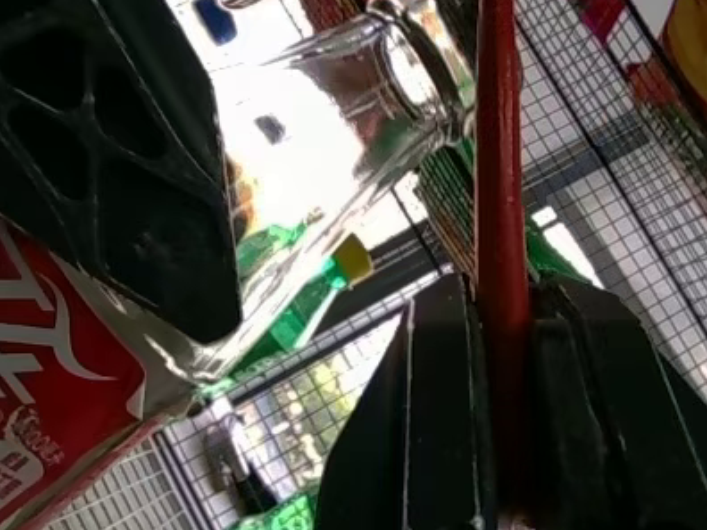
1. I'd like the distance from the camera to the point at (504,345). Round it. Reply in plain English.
As far as I can tell, the point at (504,345) is 8 centimeters from the camera.
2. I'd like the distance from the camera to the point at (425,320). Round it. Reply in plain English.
As far as I can tell, the point at (425,320) is 8 centimeters from the camera.
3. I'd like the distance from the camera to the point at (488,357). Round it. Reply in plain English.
As far as I can tell, the point at (488,357) is 8 centimeters from the camera.
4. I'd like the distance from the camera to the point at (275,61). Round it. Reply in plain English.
As far as I can tell, the point at (275,61) is 12 centimeters from the camera.
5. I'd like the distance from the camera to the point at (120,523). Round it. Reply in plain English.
As far as I can tell, the point at (120,523) is 32 centimeters from the camera.
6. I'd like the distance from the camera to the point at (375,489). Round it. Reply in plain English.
As far as I can tell, the point at (375,489) is 6 centimeters from the camera.
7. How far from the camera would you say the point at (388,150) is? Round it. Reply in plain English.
The picture puts the point at (388,150) at a depth of 12 centimeters.
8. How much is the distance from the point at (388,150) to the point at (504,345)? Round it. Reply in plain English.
The real-world distance between the point at (388,150) and the point at (504,345) is approximately 5 centimeters.
